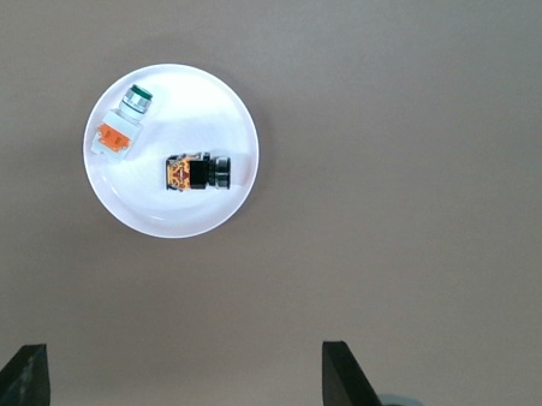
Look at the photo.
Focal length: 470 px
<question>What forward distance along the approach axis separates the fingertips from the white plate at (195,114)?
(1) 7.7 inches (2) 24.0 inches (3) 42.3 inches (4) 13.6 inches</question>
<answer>4</answer>
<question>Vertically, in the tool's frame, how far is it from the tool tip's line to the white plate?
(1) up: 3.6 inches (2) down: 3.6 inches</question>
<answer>1</answer>
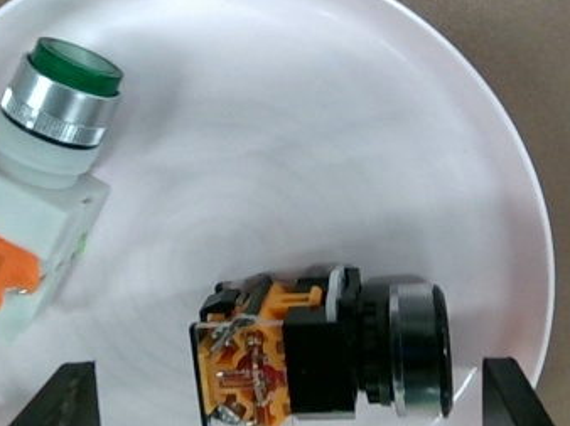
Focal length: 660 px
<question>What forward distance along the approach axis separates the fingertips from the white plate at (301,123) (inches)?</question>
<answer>1.2 inches.</answer>
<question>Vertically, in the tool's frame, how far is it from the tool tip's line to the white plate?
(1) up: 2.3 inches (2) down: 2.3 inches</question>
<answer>1</answer>
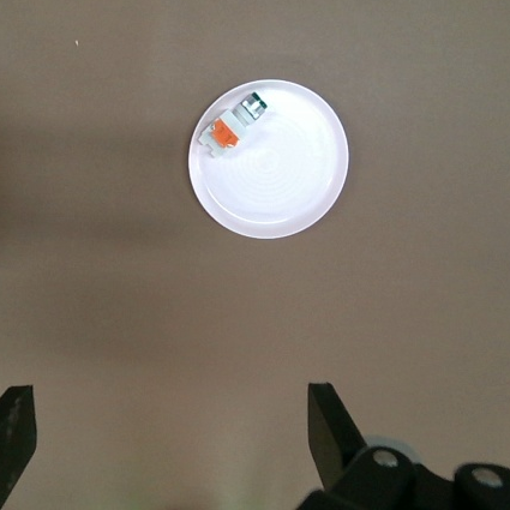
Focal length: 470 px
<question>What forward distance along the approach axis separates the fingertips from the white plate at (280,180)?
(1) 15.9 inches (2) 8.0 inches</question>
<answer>1</answer>
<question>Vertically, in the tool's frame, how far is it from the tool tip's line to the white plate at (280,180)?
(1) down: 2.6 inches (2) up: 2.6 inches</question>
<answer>2</answer>
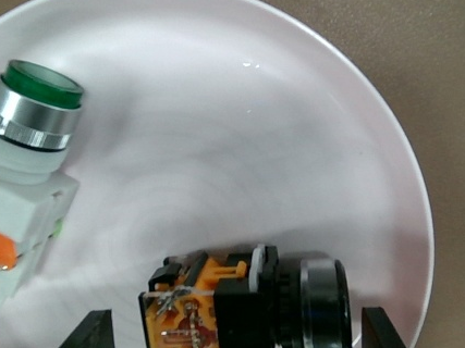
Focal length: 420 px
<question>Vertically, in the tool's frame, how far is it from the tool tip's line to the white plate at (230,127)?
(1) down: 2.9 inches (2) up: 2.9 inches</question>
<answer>2</answer>
